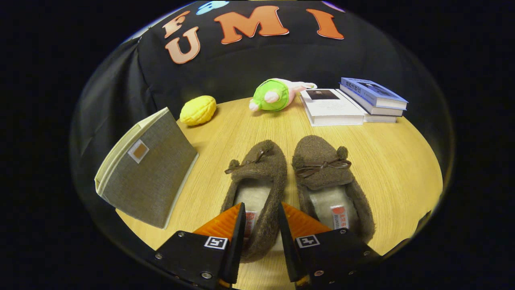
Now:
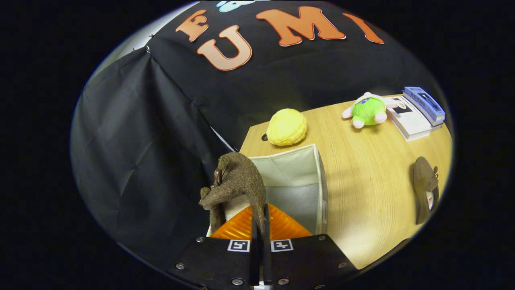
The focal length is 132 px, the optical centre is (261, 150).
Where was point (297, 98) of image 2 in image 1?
[228, 90]
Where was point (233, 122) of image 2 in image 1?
[177, 109]
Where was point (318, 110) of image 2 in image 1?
[241, 100]
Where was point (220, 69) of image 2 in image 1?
[175, 62]
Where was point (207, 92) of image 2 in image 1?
[162, 80]
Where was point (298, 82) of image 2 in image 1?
[231, 75]
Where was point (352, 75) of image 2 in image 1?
[286, 69]
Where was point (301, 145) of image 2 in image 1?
[202, 126]
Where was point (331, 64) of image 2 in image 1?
[265, 59]
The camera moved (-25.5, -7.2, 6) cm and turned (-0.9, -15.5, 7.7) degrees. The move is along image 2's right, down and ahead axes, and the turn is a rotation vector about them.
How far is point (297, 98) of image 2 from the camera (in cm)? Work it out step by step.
Same point in image 1: (228, 90)
Lens distortion: too large to triangulate
Depth ≈ 66.2 cm
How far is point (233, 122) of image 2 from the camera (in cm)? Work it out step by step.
Same point in image 1: (177, 109)
Lens distortion: too large to triangulate
Depth ≈ 93.4 cm
